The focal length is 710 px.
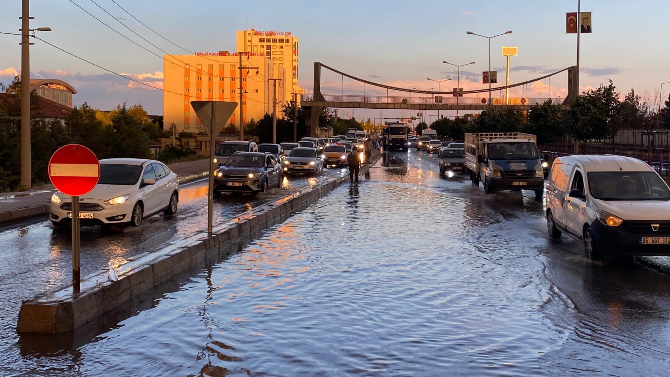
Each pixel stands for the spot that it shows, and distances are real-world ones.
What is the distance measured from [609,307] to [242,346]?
4.16m

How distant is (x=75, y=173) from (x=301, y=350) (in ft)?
11.7

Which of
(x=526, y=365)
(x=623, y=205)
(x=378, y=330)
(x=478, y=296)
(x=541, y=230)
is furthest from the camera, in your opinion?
(x=541, y=230)

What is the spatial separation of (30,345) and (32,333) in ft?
1.24

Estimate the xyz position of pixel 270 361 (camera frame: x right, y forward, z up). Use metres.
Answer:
(-0.53, 6.06, -1.44)

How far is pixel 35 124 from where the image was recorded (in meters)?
32.6

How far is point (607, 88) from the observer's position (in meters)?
42.5

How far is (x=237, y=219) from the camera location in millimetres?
14948

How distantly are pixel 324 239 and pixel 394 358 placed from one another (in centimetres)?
761

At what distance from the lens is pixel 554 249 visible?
12.2 m

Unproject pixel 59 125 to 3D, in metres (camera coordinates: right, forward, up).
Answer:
(-13.12, 35.04, 3.03)

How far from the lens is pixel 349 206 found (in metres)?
20.3

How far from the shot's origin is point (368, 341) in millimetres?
6611

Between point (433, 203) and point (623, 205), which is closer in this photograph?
point (623, 205)

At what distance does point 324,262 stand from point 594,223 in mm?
4228

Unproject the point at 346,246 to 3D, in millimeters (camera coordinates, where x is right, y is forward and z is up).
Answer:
(213, 12588, -1025)

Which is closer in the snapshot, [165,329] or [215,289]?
[165,329]

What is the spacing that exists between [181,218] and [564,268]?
33.6 ft

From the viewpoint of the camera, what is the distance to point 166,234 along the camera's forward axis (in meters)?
14.6

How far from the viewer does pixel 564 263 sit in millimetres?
10803

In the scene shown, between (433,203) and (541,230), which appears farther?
(433,203)

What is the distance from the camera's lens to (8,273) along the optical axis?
10.5m

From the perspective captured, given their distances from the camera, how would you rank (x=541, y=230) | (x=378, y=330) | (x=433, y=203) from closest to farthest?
(x=378, y=330)
(x=541, y=230)
(x=433, y=203)
